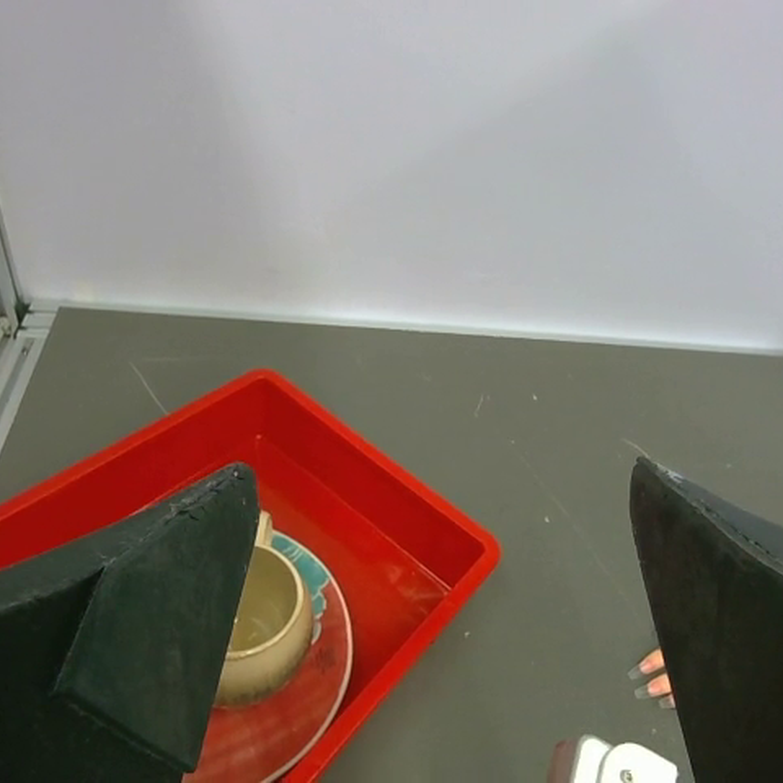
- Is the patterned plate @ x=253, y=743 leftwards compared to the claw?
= yes
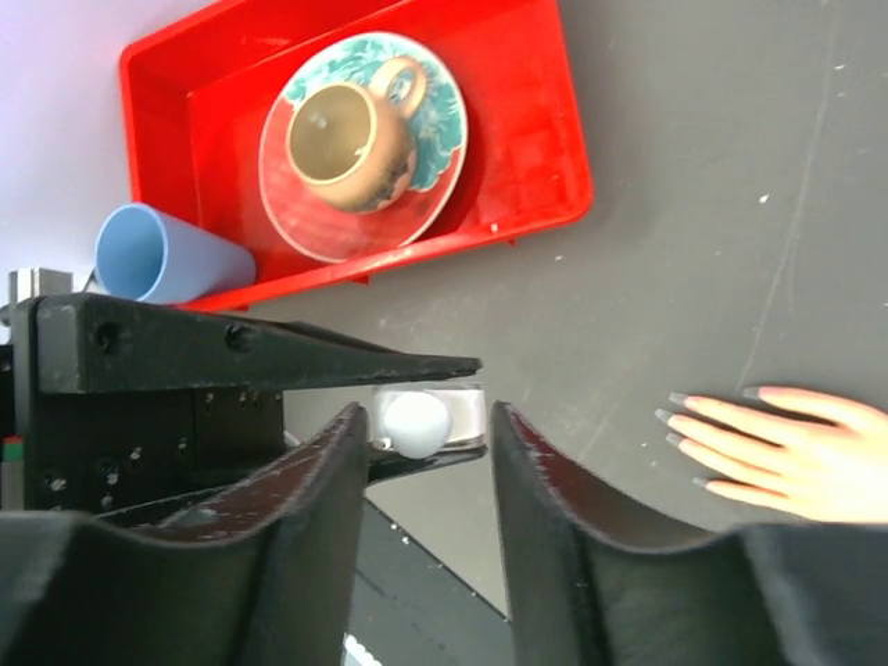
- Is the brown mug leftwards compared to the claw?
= yes
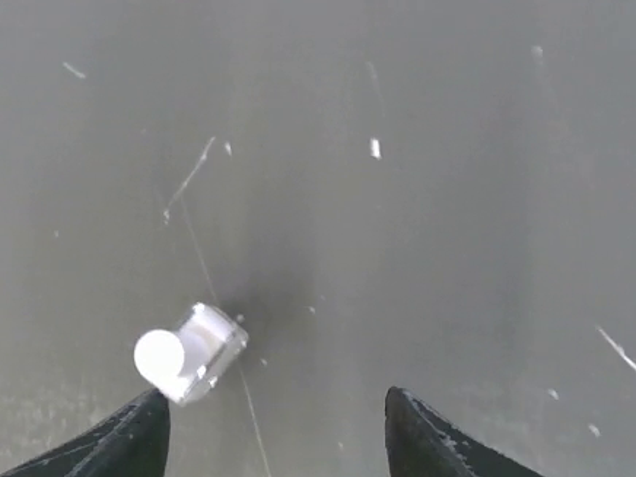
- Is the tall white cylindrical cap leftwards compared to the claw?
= yes
